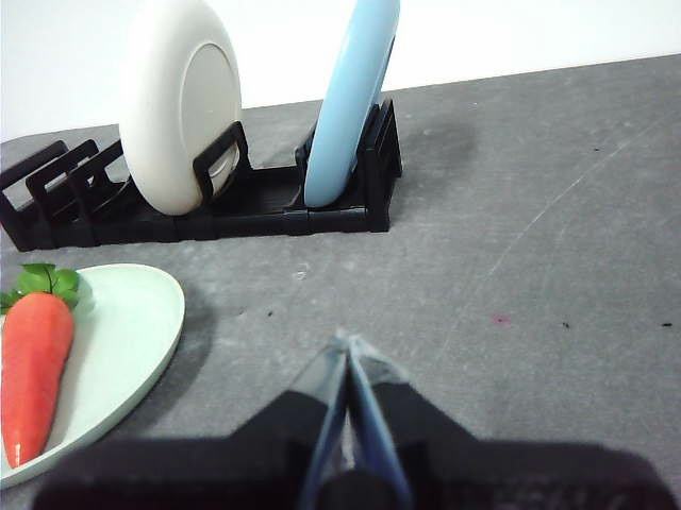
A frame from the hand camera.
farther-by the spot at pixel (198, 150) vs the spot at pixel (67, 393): 11 cm
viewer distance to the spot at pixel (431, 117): 61 cm
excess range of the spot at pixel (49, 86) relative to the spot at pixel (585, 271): 55 cm
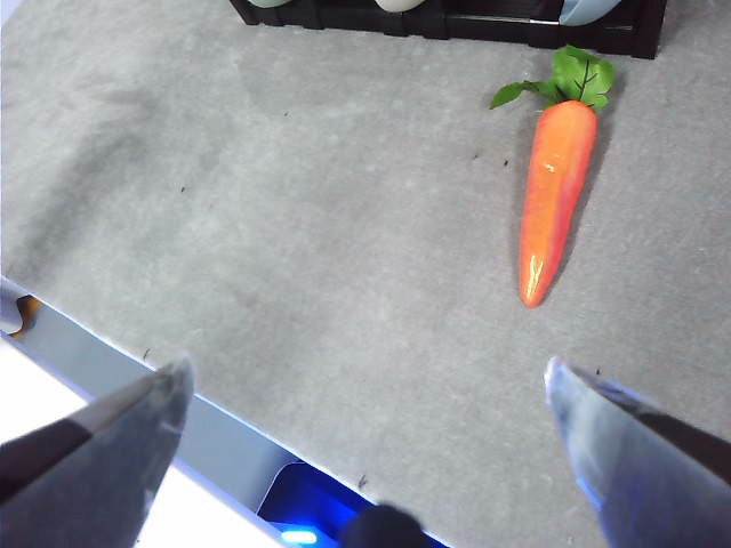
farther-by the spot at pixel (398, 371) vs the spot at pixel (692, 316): 5 cm
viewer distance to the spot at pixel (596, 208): 35 cm
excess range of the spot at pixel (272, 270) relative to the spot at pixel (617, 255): 9 cm
